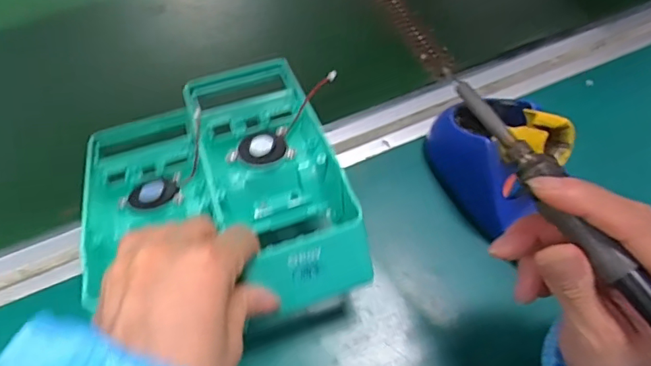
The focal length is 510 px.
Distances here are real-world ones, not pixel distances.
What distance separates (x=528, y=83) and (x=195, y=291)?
1.196ft

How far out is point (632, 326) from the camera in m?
0.222

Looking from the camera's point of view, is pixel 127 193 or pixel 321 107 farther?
pixel 321 107

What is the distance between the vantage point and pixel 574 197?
209 mm

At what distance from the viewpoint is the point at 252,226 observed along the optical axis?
33.9 centimetres

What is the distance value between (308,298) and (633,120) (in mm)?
374

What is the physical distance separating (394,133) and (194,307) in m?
0.262

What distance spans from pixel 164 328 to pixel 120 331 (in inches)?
0.74

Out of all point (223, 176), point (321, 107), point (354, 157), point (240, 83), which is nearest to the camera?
point (223, 176)

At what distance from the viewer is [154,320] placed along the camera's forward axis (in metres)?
0.210

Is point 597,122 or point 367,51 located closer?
point 597,122

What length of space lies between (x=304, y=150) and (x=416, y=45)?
0.198m

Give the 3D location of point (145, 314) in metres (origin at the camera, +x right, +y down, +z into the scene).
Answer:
(-0.075, 0.055, 0.211)

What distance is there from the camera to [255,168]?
340 millimetres

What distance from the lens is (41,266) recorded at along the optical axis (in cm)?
37.8

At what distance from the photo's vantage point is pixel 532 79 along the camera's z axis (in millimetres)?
457

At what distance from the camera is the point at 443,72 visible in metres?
0.471

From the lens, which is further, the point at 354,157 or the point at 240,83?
the point at 354,157

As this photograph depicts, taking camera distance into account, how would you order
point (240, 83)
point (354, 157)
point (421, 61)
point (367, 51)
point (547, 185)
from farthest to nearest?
point (367, 51) > point (421, 61) > point (354, 157) > point (240, 83) > point (547, 185)

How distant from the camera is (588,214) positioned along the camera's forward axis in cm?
20.9

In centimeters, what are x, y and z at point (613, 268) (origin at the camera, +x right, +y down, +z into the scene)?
(12.2, 3.6, 21.5)

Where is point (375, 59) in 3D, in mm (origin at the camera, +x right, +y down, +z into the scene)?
(57, -142, 583)

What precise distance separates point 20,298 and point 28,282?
0.012 m
